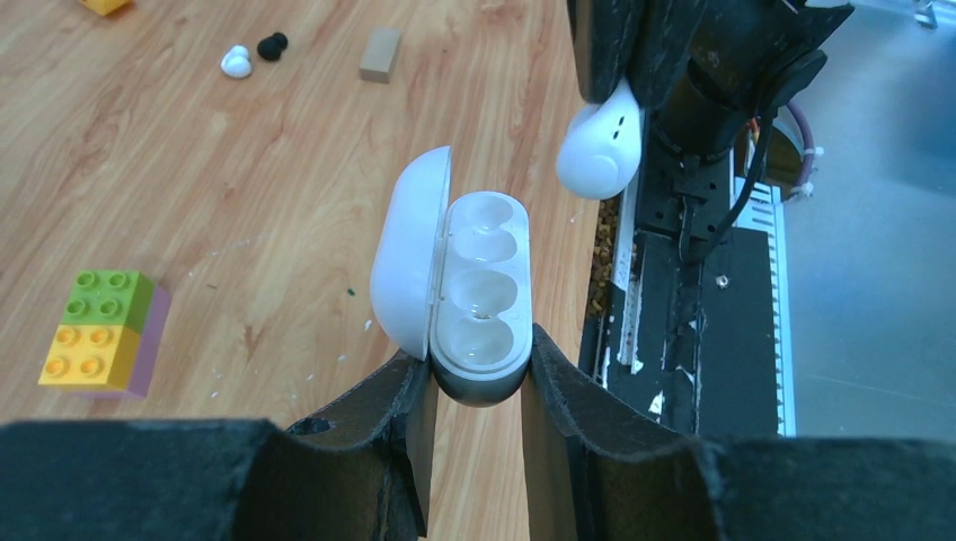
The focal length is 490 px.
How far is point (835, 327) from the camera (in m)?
0.345
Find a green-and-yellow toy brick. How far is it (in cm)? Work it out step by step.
Pixel: (111, 295)
Edge pixels: (105, 325), (112, 271)
Apparent size = √((112 - 105)² + (325 - 271)²) = 54 px
Physical size ≈ 2.9 cm
Depth = focal length × physical size / apparent size = 490 × 2.9 / 54 = 26.3 cm
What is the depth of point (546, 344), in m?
0.123
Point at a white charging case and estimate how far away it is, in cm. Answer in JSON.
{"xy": [452, 256], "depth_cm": 12.8}
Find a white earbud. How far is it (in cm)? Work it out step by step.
Pixel: (599, 154)
Edge pixels: (583, 197), (627, 85)
Apparent size = √((627 - 583)² + (197 - 85)²) = 120 px
Physical size ≈ 2.3 cm
Depth = focal length × physical size / apparent size = 490 × 2.3 / 120 = 9.4 cm
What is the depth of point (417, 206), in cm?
11.6
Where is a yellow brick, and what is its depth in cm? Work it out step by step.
Pixel: (90, 360)
Edge pixels: (89, 390), (90, 326)
Apparent size = √((90 - 89)² + (390 - 326)²) = 64 px
Physical size ≈ 3.3 cm
Depth = focal length × physical size / apparent size = 490 × 3.3 / 64 = 25.3 cm
